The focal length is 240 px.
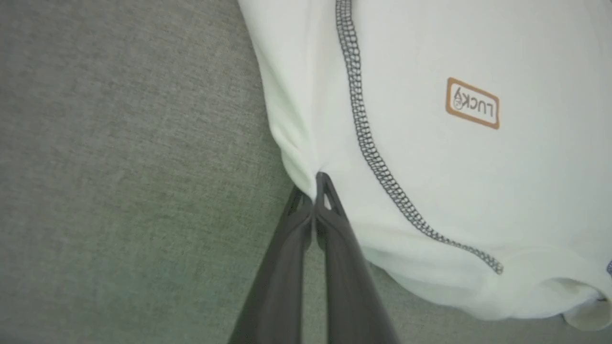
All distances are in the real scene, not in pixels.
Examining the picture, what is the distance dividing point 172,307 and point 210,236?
1.37 inches

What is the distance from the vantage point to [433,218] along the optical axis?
0.468 feet

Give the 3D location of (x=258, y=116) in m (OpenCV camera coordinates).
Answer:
(-0.021, -0.023, 0.113)

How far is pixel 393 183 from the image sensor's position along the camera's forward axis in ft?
0.441

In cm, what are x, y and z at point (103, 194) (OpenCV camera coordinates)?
(-7.8, 1.2, 9.0)

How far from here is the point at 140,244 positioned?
96mm

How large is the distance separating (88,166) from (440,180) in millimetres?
178

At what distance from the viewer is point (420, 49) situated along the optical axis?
0.465ft

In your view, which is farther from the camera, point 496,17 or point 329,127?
point 496,17

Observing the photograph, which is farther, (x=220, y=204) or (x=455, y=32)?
(x=455, y=32)

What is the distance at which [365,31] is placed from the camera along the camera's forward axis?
4.96 inches

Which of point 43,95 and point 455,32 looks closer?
point 43,95

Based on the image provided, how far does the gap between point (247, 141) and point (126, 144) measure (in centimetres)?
4.8

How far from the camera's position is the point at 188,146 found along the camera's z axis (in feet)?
0.332

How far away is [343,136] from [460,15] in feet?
0.397

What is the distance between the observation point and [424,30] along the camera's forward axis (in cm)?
14.2

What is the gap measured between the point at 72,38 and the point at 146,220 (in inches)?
3.04

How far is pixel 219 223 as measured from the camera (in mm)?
107

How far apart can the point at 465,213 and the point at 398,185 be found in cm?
5.7

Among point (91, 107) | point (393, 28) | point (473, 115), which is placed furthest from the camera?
point (473, 115)

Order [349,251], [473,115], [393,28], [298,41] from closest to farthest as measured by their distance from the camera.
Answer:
[349,251], [298,41], [393,28], [473,115]

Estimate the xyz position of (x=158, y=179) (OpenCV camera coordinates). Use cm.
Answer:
(-6.0, 0.6, 9.7)

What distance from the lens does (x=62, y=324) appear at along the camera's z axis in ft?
0.287
